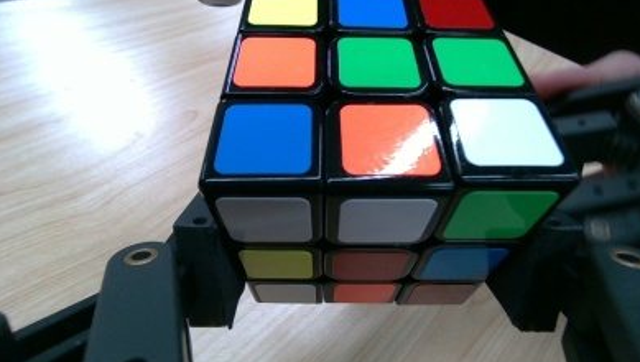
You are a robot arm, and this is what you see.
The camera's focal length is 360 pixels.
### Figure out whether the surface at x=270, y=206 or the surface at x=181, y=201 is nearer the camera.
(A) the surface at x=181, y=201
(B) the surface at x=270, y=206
B

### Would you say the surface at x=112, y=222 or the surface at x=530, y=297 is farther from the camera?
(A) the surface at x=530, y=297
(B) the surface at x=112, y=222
B

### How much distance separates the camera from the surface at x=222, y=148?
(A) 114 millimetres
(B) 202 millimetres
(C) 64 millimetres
C

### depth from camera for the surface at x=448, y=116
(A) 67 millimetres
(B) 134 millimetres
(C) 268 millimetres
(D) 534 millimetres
A

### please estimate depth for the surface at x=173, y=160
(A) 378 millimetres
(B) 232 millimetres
B

